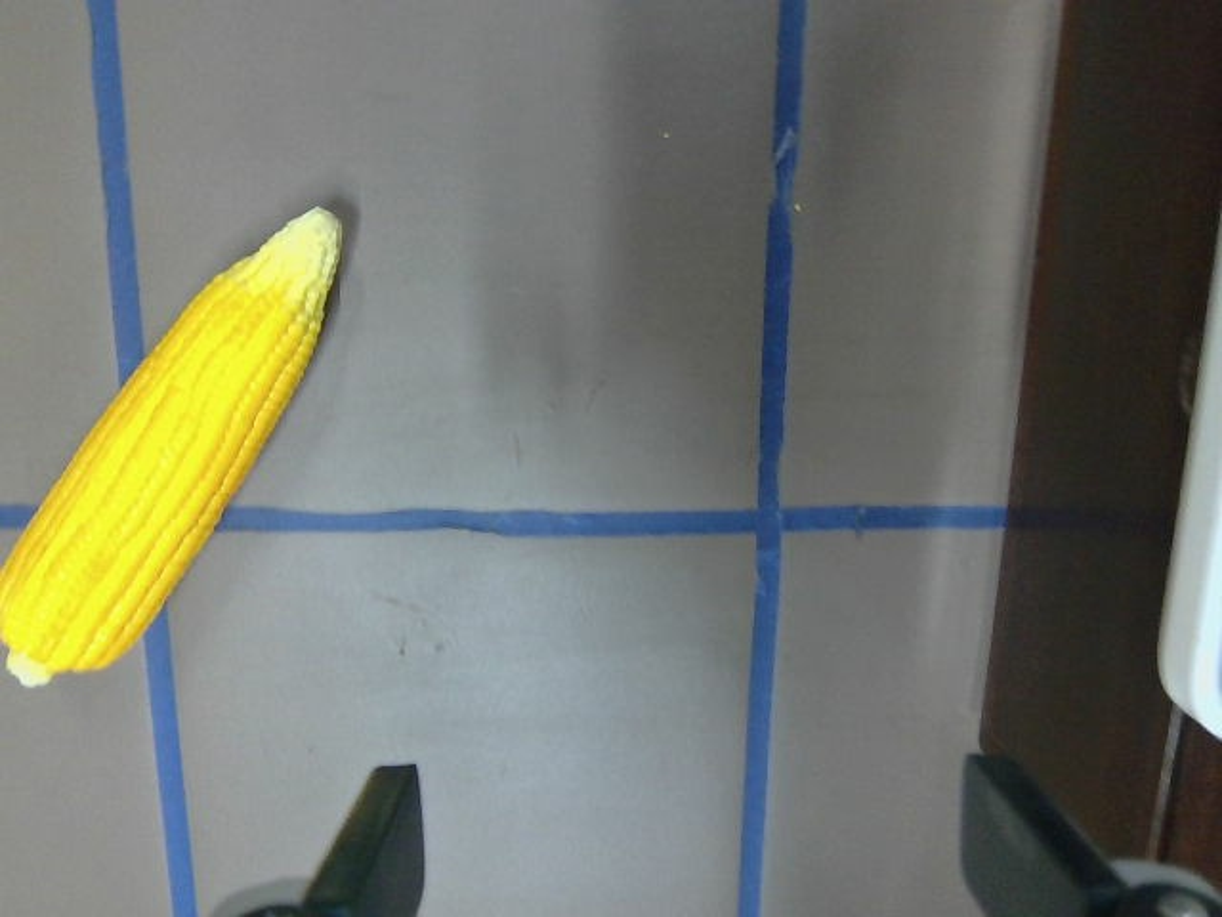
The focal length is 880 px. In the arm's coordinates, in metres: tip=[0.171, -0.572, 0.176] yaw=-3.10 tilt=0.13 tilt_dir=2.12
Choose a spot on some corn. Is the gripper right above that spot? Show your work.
Corn: at (121, 526)
Spot straight below the gripper: (617, 507)
Error right in the image ≈ -0.163 m
Error up in the image ≈ 0.012 m, after correcting for the viewing angle (in raw pixels, the point is below the landing spot)
Image right, in the arm's axes = (cos(yaw), sin(yaw)) = (cos(-3.10), sin(-3.10)) = (-0.999, -0.042)
Image up, in the arm's axes = (-sin(yaw), cos(yaw)) = (0.042, -0.999)
Move = error right · image right + error up · image up = -0.163 · (-0.999, -0.042) + 0.012 · (0.042, -0.999) = (0.163, -0.005) m
Goal = tip + move = (0.171, -0.572) + (0.163, -0.005) = (0.334, -0.577) m
Length of the move = √(0.163² + (-0.005)²) = 0.163 m
Lined up (within 0.02 m)? 0.163 ≥ 0.02, so no
